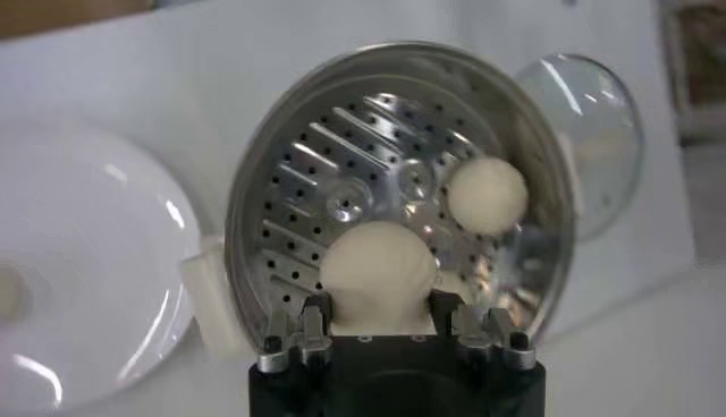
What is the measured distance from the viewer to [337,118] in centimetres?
34.1

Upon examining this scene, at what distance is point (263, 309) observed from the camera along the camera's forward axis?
0.334 metres

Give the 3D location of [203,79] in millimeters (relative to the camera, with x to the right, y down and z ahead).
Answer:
(-194, -162, 443)

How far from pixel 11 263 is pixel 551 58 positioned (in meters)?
0.749

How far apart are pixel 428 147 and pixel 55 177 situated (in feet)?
1.326

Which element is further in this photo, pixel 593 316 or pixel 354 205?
pixel 593 316

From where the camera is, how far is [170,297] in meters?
0.439

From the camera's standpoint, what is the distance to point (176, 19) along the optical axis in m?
0.430

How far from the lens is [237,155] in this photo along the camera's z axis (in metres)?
0.459

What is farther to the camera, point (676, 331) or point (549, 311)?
point (676, 331)

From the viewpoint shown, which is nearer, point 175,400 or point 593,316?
point 175,400

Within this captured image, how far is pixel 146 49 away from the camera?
42.5 centimetres

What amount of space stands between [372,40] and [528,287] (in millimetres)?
362

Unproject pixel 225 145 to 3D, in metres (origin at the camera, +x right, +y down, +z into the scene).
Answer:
(-0.171, -0.085, 0.454)

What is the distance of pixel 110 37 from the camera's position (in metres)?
0.414

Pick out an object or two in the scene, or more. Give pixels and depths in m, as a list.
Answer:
- steamer [391, 193]: 0.359 m

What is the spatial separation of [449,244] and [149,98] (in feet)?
1.237

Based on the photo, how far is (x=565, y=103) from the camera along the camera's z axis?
1.884 feet
